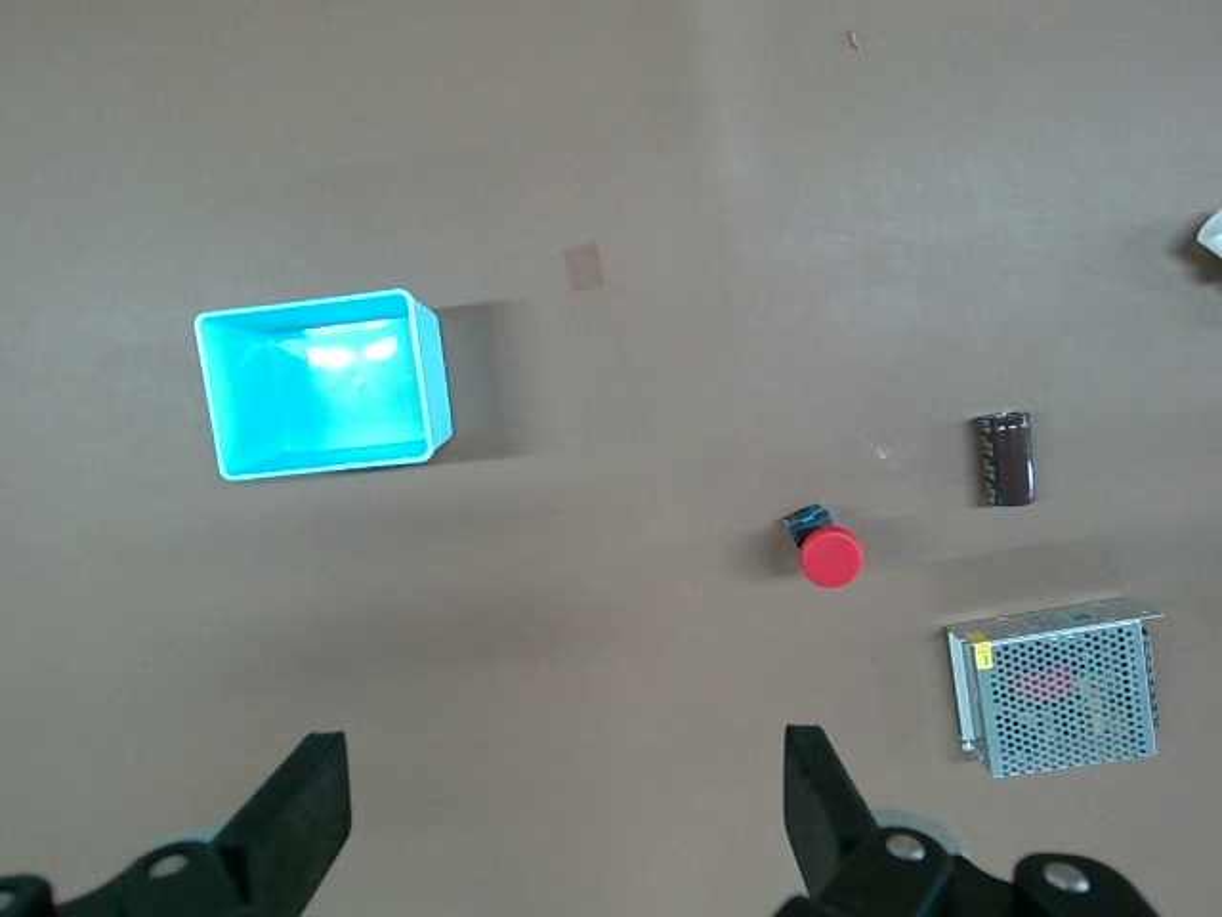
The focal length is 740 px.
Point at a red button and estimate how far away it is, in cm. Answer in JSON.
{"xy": [829, 554], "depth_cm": 45.6}
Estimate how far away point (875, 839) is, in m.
0.107
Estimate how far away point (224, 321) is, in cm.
48.4
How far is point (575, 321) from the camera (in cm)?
52.1
